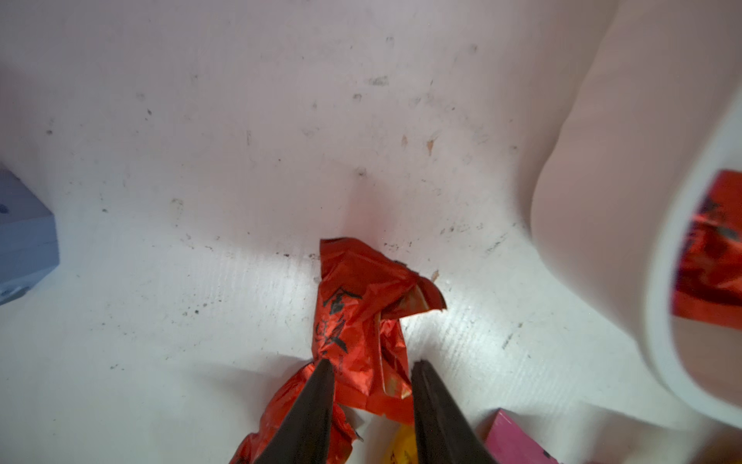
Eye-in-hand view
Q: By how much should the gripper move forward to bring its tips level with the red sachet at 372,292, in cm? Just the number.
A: 2.5
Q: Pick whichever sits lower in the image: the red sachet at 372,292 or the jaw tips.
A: the jaw tips
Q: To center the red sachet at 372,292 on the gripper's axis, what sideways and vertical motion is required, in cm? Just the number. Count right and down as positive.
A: 0.0, -1.6
